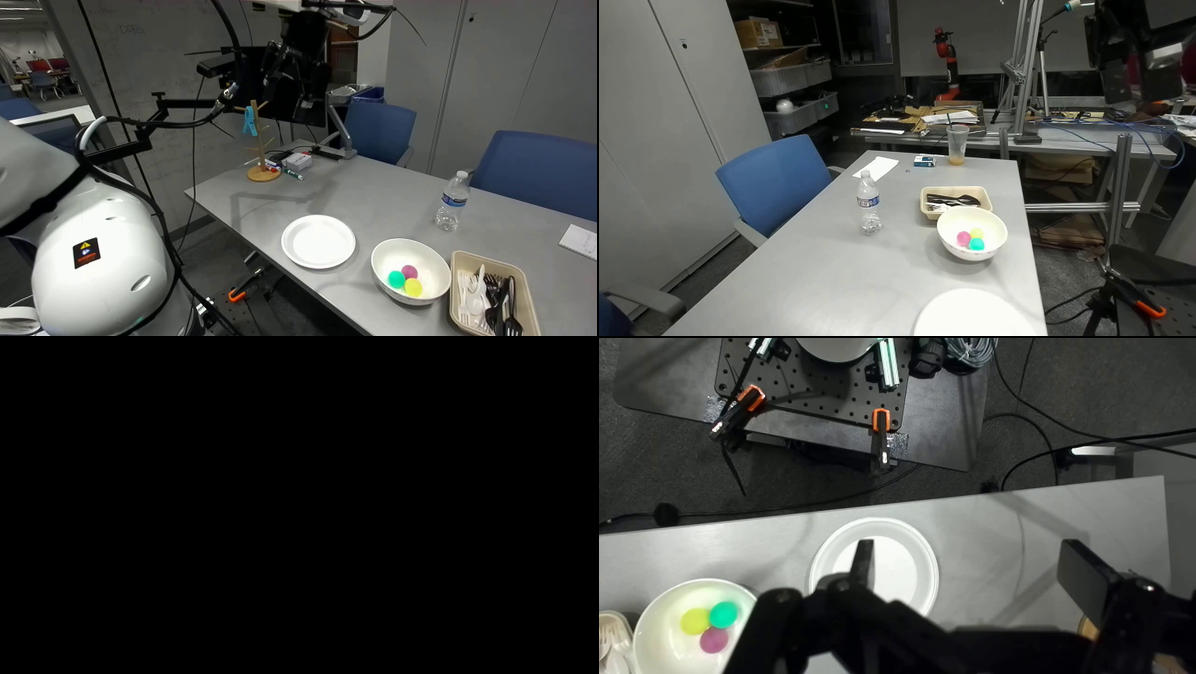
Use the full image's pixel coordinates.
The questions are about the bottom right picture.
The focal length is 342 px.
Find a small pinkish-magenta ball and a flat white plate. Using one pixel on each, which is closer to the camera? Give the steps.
Small pinkish-magenta ball: pixel (714, 640), depth ~ 51.1 cm
Flat white plate: pixel (897, 571), depth ~ 61.1 cm
Compare the depths: 51.1 < 61.1
Closer to the camera: small pinkish-magenta ball
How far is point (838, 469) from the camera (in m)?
1.373
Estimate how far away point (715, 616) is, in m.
0.512
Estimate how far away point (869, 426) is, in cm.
60.2
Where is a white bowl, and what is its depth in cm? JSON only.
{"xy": [657, 637], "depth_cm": 49.4}
